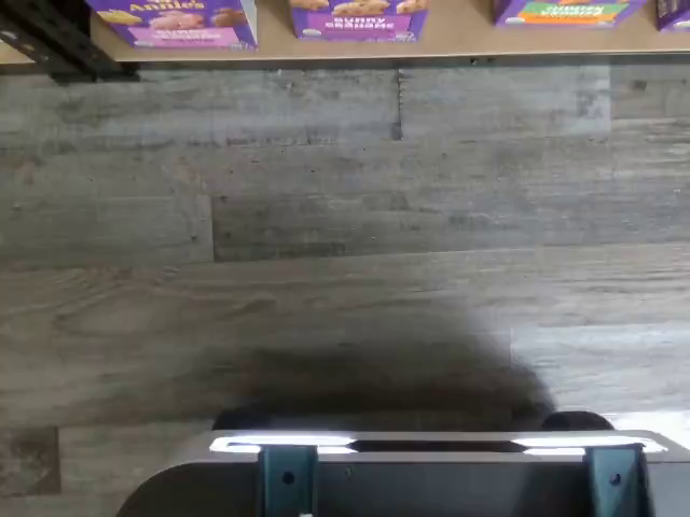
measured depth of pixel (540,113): 81.9 cm
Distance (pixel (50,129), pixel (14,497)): 45.8 cm
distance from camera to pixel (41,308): 81.2 cm
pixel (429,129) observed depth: 81.7 cm
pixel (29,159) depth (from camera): 81.1 cm
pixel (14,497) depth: 81.2 cm
